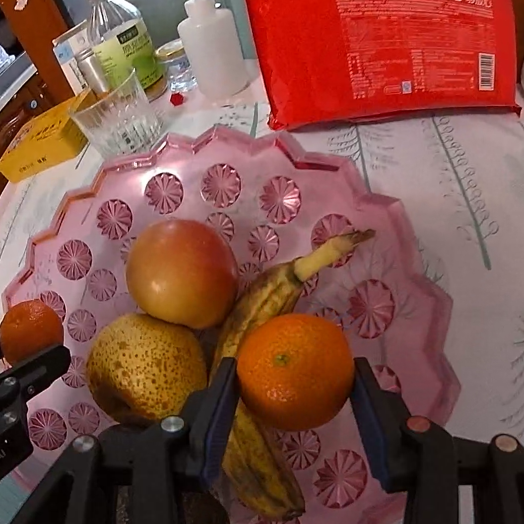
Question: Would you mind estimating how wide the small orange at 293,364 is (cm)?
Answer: roughly 4.0 centimeters

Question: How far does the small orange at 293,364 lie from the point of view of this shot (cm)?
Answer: It's about 9.7 centimeters away.

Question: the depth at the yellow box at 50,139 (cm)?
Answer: Roughly 27.3 centimeters.

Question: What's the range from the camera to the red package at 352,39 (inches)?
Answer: Depth: 7.2 inches.

